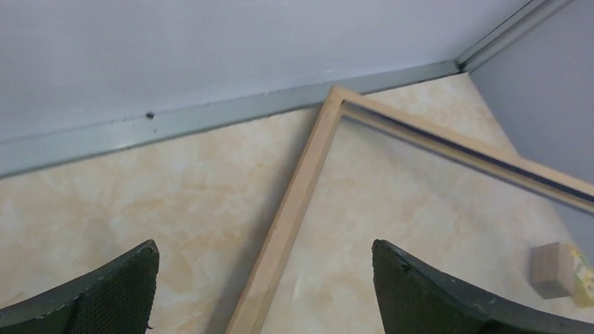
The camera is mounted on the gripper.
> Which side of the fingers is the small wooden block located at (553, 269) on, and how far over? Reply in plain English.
To line the gripper up with the small wooden block located at (553, 269), it needs to move 32.9 cm to the right.
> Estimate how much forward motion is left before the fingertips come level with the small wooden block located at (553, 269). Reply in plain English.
Counting only the direction the gripper points, the small wooden block located at (553, 269) is ahead of the jaw tips by 12.7 cm.
